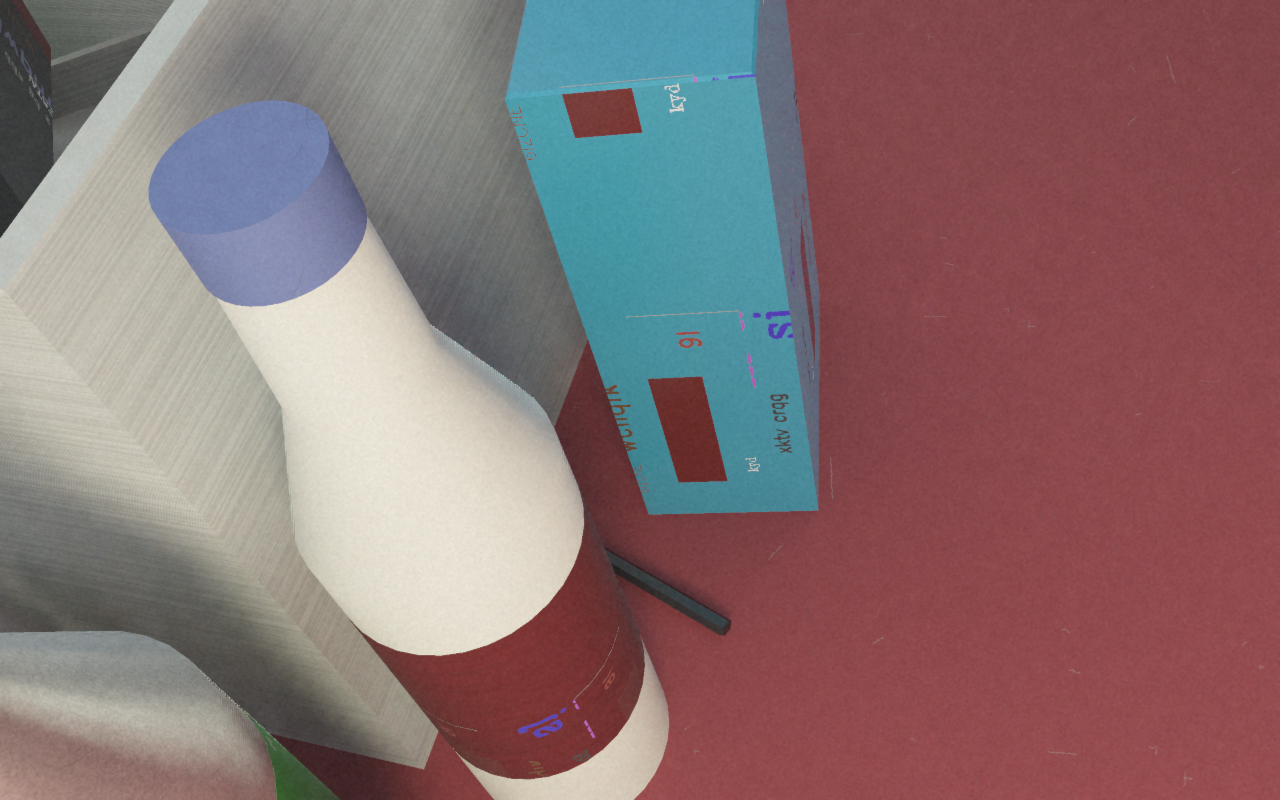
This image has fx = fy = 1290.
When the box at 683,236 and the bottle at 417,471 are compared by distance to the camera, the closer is the bottle.
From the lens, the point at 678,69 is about 279 mm away.
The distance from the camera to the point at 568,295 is 453 mm.
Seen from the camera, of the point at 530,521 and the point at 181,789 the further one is the point at 530,521.
